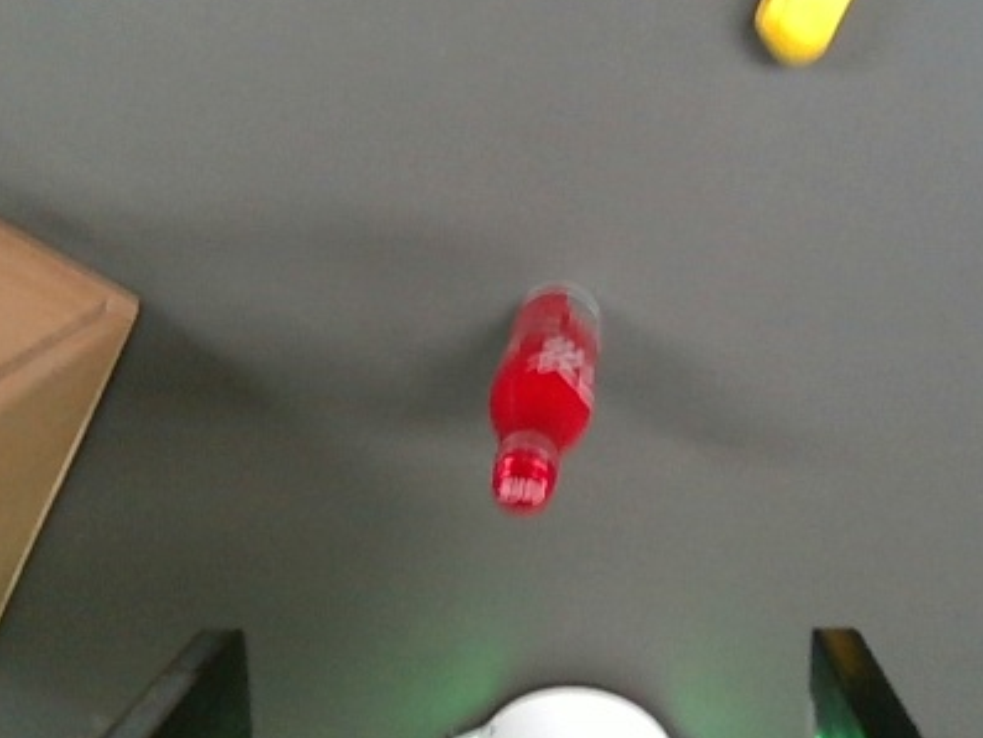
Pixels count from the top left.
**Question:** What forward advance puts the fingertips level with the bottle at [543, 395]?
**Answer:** 0.301m.

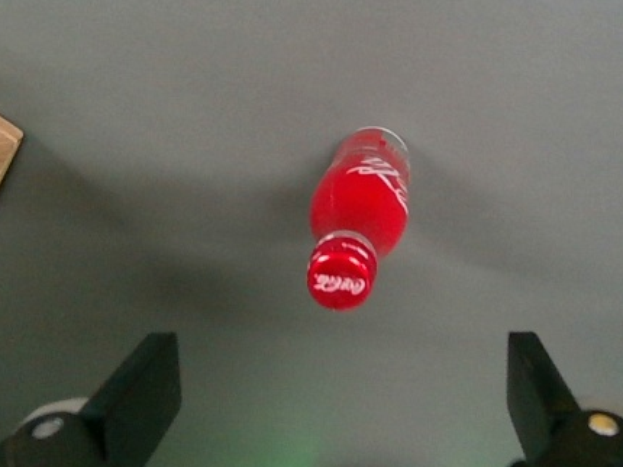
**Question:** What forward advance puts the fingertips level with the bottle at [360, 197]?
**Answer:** 0.121m.

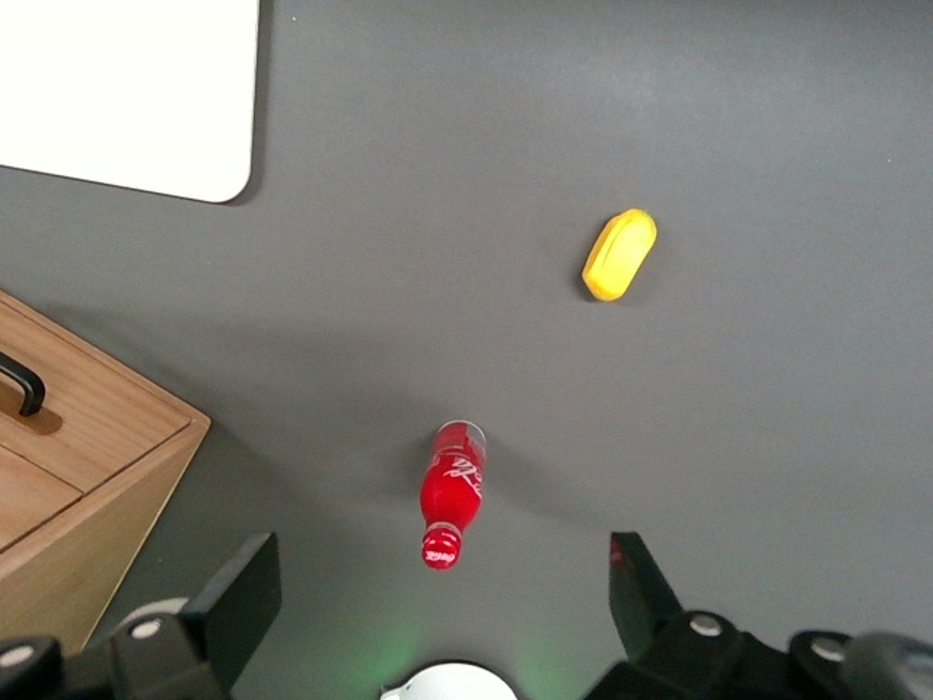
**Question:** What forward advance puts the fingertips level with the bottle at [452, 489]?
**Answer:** 0.288m.

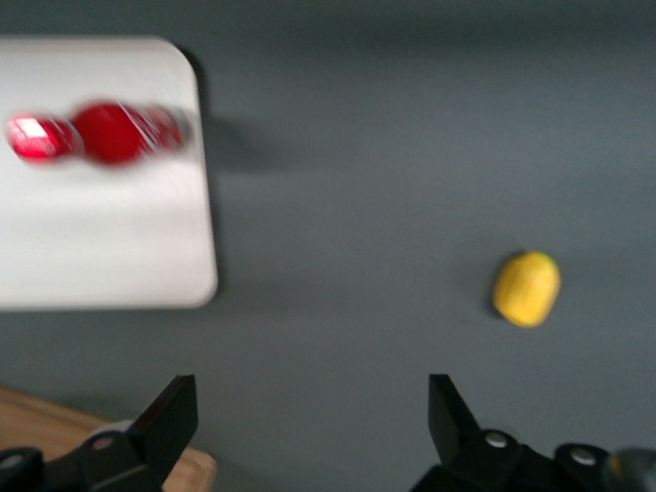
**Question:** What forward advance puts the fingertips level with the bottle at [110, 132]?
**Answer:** 0.131m.

